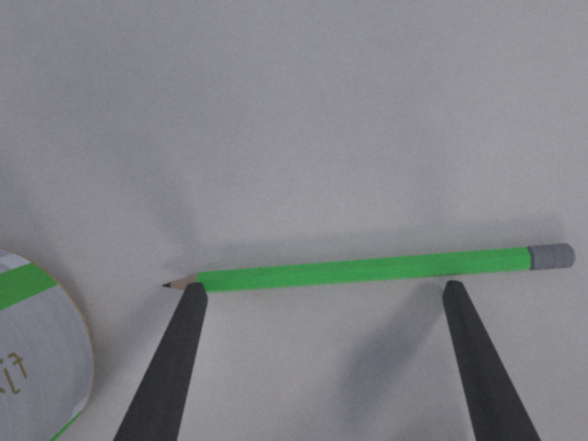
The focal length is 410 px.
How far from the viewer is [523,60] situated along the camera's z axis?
10.8 centimetres

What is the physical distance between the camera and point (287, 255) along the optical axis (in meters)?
0.129

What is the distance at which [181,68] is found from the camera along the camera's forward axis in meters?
0.124

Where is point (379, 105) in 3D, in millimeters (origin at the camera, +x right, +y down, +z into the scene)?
(25, -33, 116)

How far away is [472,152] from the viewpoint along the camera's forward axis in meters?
0.114

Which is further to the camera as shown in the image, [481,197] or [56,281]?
[56,281]

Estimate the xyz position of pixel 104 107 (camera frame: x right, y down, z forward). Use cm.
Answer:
(-5.7, -3.5, 13.0)

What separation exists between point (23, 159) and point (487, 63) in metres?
0.144

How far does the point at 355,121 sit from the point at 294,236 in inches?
1.53

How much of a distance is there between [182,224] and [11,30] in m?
0.077

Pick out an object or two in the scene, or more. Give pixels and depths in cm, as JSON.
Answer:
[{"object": "pencil", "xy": [385, 268], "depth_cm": 11.8}]

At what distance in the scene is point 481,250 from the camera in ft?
0.377

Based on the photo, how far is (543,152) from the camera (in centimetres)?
11.1

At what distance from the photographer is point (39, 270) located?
13.7 cm

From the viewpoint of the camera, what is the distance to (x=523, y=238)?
11.6 cm

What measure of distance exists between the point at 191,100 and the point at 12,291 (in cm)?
7.5

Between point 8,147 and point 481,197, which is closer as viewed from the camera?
point 481,197
